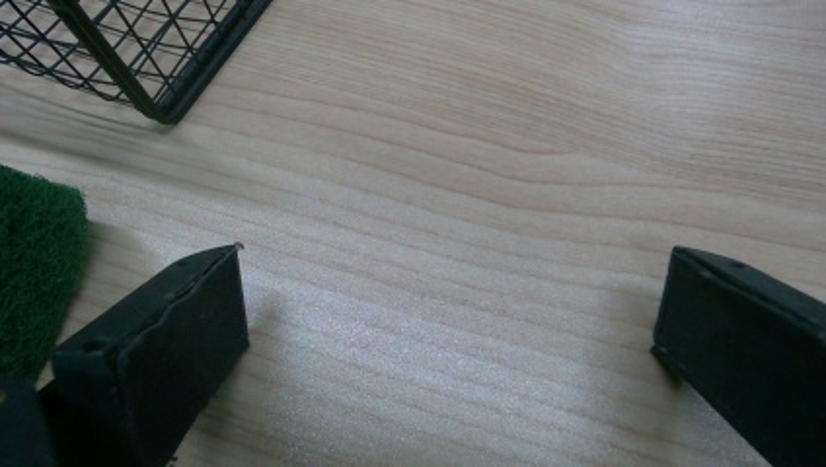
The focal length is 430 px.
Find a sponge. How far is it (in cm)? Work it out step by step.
Position in the image: (43, 224)
Edge pixels: (44, 179), (44, 364)
Apparent span = 364 - 179 = 185 px
Actual span ~ 4.1 cm
Depth = focal length * actual span / apparent span = 430 * 4.1 / 185 = 9.5 cm
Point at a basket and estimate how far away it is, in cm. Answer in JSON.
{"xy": [139, 53], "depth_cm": 12.7}
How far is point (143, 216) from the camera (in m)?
0.110
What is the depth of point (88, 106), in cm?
12.8
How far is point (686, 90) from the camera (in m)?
0.129
